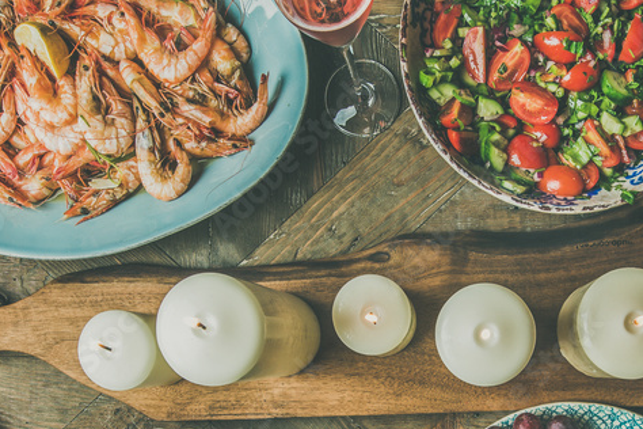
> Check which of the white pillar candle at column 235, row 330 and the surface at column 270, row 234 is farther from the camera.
The surface at column 270, row 234
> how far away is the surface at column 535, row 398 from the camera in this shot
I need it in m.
0.545 metres
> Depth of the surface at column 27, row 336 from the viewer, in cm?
57.4 centimetres
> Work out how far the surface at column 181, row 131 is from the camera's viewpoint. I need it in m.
0.568 metres
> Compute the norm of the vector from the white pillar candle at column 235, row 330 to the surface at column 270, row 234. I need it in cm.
13.5 centimetres
